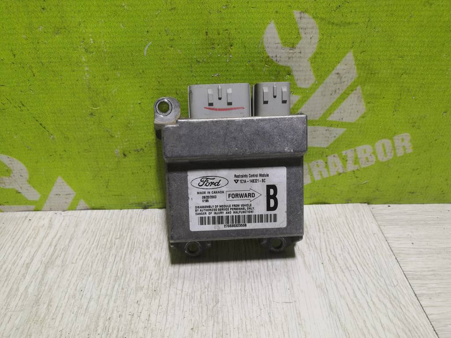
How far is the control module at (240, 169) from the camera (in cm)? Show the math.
Edge pixels: (195, 84), (195, 256)
Physical span ~ 13.3 cm
Span in the image = 256 - 84 = 172 px
Focal length ~ 350 px
Distance from the camera = focal length * physical span / span in the image = 350 * 13.3 / 172 = 27.1 cm
